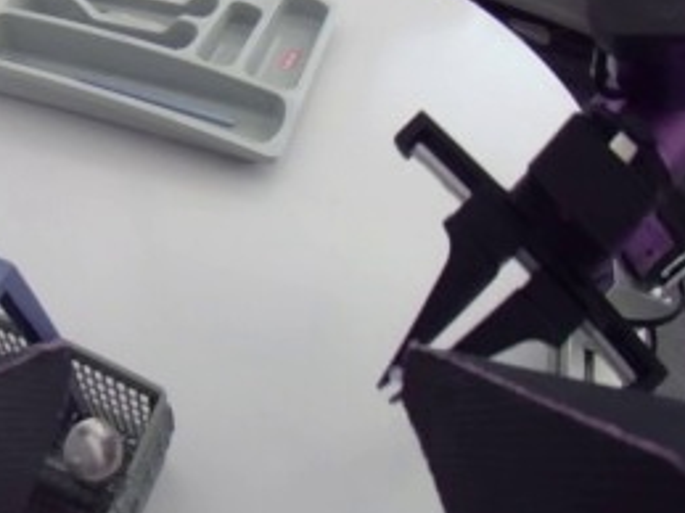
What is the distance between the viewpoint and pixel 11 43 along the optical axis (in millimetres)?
556

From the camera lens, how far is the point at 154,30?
599mm

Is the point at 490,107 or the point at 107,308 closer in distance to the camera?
the point at 107,308

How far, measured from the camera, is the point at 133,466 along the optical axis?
263 millimetres

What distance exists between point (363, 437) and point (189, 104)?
363mm

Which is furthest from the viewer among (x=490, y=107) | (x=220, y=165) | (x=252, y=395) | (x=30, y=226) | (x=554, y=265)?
(x=490, y=107)

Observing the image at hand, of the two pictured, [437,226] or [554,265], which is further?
[437,226]

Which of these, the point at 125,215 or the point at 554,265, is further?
the point at 125,215

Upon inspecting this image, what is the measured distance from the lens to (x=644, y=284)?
1.384ft

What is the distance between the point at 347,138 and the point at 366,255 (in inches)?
5.53

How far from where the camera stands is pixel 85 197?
0.487m

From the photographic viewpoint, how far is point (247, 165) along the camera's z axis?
54.6 cm

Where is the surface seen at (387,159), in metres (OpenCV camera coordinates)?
(0.046, -0.095, 0.590)

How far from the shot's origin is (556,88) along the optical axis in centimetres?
73.8

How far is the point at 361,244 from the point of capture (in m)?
0.522

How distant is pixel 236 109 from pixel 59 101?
0.178 metres

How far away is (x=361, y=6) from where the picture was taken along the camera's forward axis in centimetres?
75.2

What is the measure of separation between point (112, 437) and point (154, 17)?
0.550 meters

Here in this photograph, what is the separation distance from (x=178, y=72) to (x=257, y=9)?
0.141m

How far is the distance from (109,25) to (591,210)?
587mm

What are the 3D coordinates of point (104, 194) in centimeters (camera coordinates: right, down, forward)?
(-20.7, -5.4, 49.3)

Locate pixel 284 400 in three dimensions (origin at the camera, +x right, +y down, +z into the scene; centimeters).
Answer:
(-4.0, 10.5, 42.7)

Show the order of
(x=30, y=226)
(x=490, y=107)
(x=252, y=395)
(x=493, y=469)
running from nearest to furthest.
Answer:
(x=493, y=469) → (x=252, y=395) → (x=30, y=226) → (x=490, y=107)
